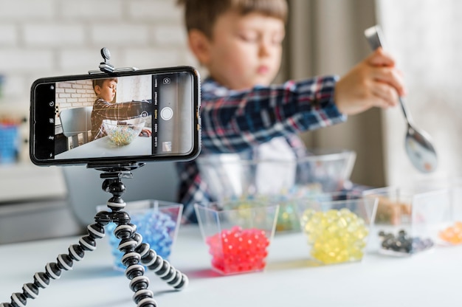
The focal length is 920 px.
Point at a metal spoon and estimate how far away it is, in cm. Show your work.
Pixel: (412, 135)
Opposite edges: (370, 27), (430, 172)
Apparent size = √((430 − 370)² + (172 − 27)²) = 157 px
Actual size ≈ 20.1 cm
Depth = focal length × actual size / apparent size = 920 × 20.1 / 157 = 117.8 cm
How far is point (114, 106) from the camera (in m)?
0.79
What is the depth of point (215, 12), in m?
1.51
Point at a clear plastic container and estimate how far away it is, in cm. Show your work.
Pixel: (276, 178)
Opposite edges: (205, 180), (348, 177)
Apparent size = √((348 − 205)² + (180 − 177)²) = 143 px
Actual size ≈ 19.4 cm
Depth = focal length × actual size / apparent size = 920 × 19.4 / 143 = 124.8 cm
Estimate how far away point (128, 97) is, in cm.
79.5
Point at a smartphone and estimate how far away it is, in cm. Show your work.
Pixel: (116, 116)
Opposite edges: (29, 127), (198, 109)
Apparent size = √((198 − 29)² + (127 − 109)²) = 170 px
Actual size ≈ 14.6 cm
Depth = focal length × actual size / apparent size = 920 × 14.6 / 170 = 79.0 cm
